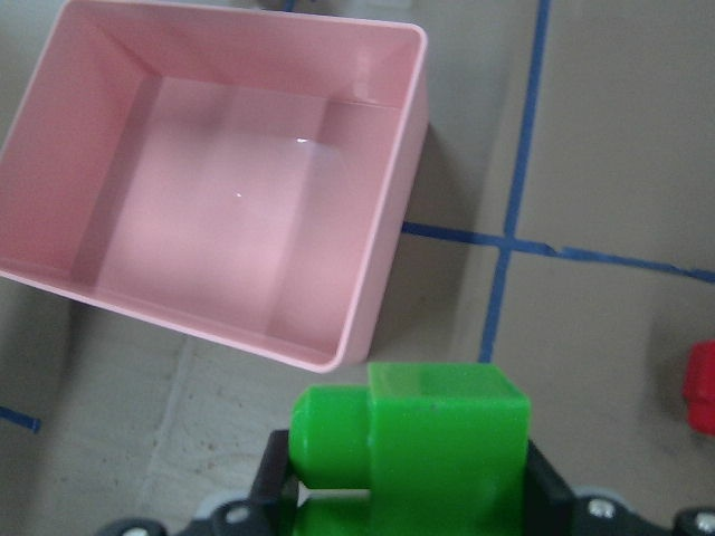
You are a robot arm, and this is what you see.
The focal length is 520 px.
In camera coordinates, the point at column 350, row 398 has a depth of 0.14m.
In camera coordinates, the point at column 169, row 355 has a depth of 0.45m.
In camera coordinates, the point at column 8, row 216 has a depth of 0.41m.
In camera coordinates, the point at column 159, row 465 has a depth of 0.43m.
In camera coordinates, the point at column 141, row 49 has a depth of 0.47m.
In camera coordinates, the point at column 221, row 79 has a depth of 0.49m.
